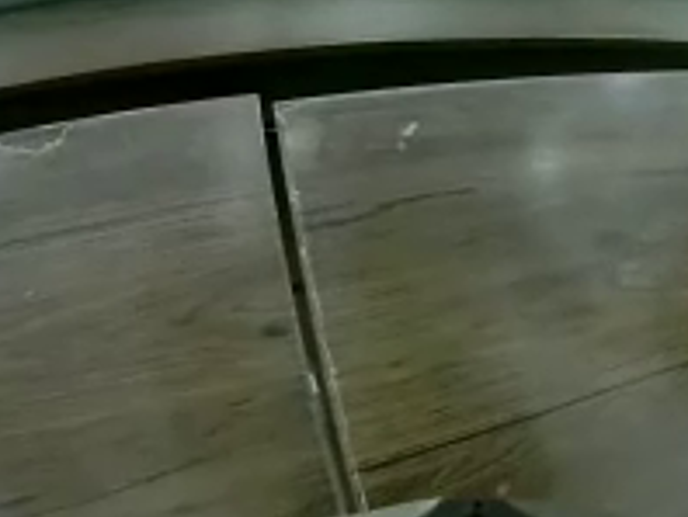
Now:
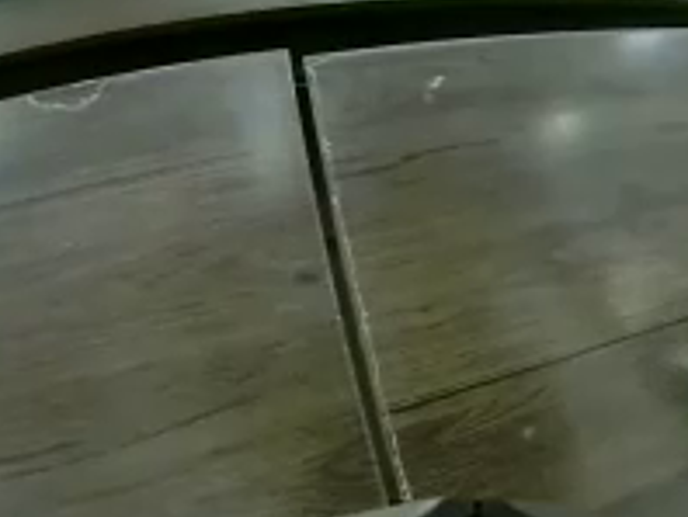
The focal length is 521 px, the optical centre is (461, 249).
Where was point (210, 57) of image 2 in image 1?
[178, 101]
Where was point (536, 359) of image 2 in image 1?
[510, 414]
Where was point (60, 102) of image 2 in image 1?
[24, 146]
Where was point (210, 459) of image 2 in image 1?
[175, 516]
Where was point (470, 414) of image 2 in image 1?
[444, 471]
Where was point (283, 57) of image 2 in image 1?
[253, 103]
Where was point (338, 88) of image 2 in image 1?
[310, 135]
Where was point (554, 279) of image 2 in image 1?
[531, 331]
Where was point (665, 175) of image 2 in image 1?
[645, 222]
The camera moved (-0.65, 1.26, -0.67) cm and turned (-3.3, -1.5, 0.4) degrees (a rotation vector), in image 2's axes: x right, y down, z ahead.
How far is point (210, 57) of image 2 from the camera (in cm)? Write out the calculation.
Match in image 1: (178, 101)
Lens distortion: too large to triangulate
Depth ≈ 26.3 cm
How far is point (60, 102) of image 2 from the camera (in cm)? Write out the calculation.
Match in image 1: (24, 146)
Lens distortion: too large to triangulate
Depth ≈ 23.2 cm
